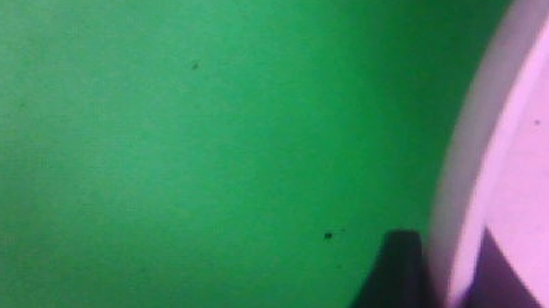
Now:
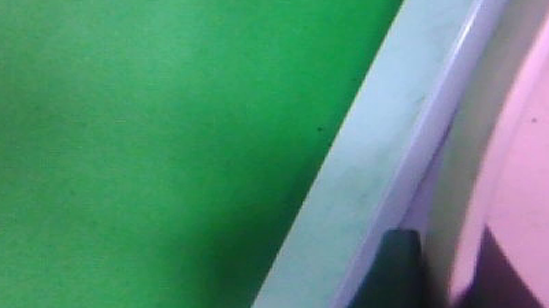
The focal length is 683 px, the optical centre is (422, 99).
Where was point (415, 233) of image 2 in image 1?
on the gripper
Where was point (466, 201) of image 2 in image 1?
moved
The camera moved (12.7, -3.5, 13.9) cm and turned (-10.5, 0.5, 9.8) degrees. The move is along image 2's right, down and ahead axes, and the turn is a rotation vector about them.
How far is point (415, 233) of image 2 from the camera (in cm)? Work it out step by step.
In image 1: it moves with the camera, so can't triangulate
Estimated depth ≈ 11.5 cm
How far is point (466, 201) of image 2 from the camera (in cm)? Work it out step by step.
In image 1: it moved, so can't triangulate
Estimated depth ≈ 9.3 cm
